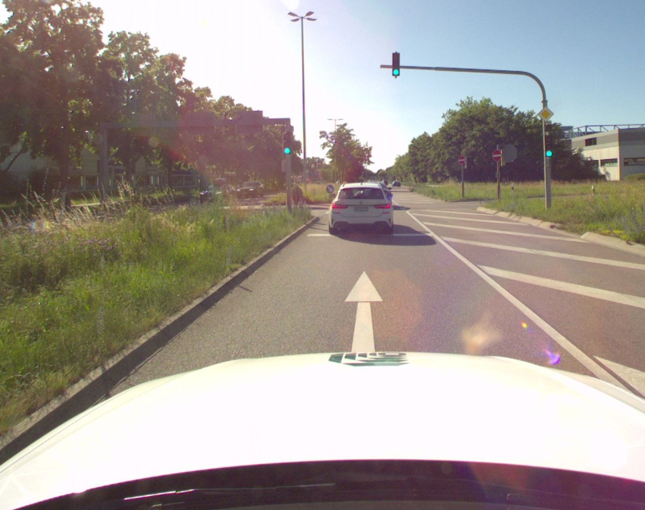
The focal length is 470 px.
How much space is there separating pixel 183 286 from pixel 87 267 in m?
1.41

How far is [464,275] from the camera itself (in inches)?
294

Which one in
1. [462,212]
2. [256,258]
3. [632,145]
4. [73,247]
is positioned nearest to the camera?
[73,247]

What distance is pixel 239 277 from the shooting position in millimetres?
7451

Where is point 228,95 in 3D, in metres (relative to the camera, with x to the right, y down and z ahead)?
(-14.84, -24.86, 73.51)

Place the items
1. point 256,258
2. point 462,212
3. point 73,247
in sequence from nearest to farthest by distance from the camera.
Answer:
point 73,247 → point 256,258 → point 462,212

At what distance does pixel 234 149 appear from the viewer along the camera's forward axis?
68.1m

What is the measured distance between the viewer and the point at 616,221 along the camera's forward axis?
1117 cm

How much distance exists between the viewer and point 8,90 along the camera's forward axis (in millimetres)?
25986

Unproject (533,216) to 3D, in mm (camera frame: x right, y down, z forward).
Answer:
(7560, -1337, 16345)

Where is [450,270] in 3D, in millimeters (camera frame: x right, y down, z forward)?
(2187, 241, 8016)

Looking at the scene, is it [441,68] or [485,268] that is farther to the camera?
[441,68]

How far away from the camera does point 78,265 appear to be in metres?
6.58

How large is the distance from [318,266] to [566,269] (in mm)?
4213

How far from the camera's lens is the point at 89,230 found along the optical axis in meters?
8.08

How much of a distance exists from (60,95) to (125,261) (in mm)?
32840

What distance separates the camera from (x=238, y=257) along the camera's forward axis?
8623 millimetres

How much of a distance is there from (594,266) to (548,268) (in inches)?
35.0

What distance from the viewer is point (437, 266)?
27.1ft

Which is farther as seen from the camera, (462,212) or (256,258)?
(462,212)

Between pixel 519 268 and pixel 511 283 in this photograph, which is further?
pixel 519 268

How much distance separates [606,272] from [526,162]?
6504 cm

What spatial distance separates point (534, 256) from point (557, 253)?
708mm
